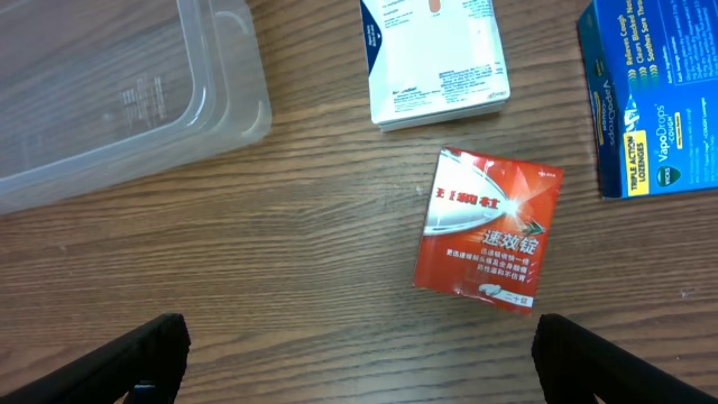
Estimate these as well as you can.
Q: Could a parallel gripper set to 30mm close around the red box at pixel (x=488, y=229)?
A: no
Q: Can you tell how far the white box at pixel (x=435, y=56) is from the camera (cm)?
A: It's 21.0cm away.
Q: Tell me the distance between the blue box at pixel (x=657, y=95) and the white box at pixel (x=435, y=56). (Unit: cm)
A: roughly 11.7cm
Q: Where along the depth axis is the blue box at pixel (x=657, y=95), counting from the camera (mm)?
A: The depth is 188mm.
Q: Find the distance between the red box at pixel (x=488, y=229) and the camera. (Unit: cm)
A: Depth: 21.0cm.
